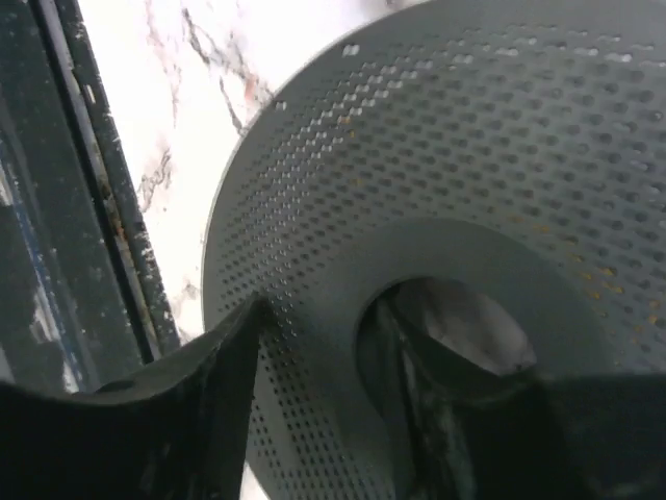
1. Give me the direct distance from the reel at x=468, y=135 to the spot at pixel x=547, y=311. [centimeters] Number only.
6.1
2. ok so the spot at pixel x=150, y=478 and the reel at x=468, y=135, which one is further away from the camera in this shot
reel at x=468, y=135
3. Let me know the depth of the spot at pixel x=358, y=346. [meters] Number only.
0.151
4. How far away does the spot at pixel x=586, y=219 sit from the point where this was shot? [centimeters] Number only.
12.0
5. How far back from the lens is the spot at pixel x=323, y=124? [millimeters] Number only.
142
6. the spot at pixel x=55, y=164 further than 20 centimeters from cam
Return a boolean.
true
